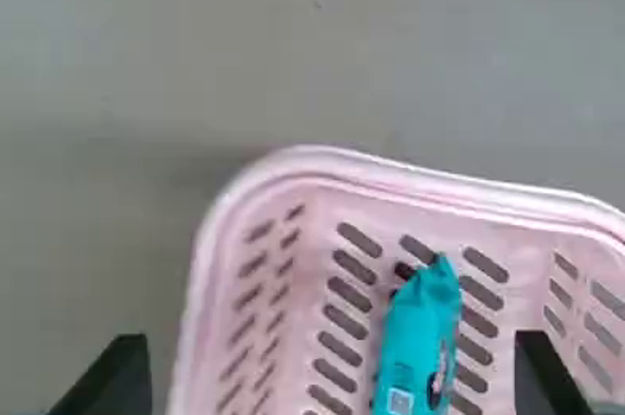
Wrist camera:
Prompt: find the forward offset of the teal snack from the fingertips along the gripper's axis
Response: About 18 centimeters along the axis.

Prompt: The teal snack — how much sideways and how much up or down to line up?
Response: Roughly 3 centimeters to the right and 11 centimeters down.

